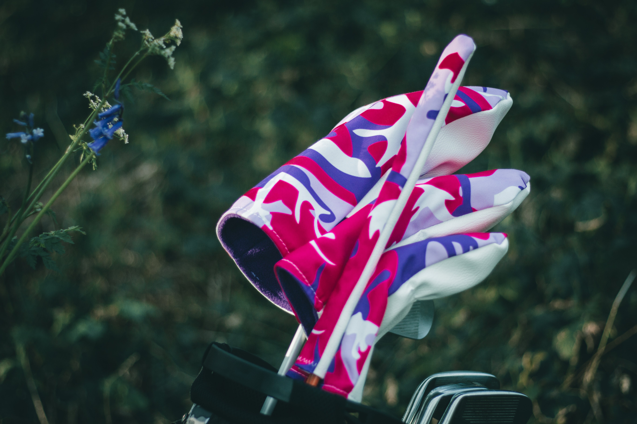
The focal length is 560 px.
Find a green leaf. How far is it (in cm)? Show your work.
Pixel: (46, 246)
Edges: (20, 257), (83, 231)
Size in pixels = √((83 - 20)² + (257 - 231)²) = 68 px
Real size ≈ 6.2 cm
Depth = focal length · real size / size in pixels = 560 · 6.2 / 68 = 51.1 cm
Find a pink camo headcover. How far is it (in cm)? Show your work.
Pixel: (357, 184)
Edges: (273, 300), (510, 102)
Size in pixels = √((510 - 273)² + (300 - 102)²) = 309 px
Real size ≈ 31.4 cm
Depth = focal length · real size / size in pixels = 560 · 31.4 / 309 = 56.9 cm
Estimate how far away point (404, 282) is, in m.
0.519
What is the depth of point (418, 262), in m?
0.520
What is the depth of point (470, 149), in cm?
62.8
